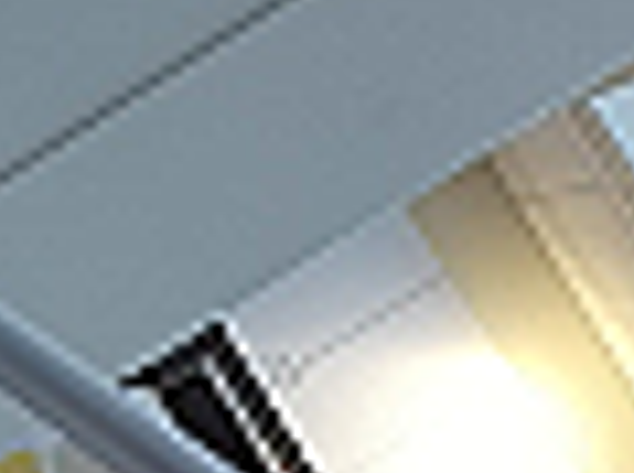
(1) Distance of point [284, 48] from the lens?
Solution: Around 41.9 cm.
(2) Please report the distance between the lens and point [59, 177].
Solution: Its depth is about 40.9 cm.
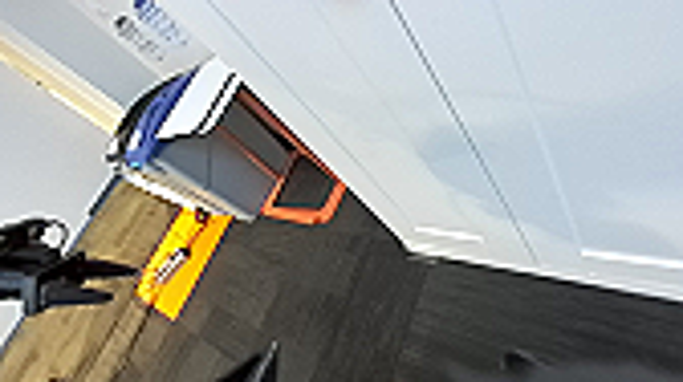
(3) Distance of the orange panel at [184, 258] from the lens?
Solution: Around 202.2 cm.
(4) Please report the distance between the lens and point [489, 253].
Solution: Its depth is about 99.6 cm.
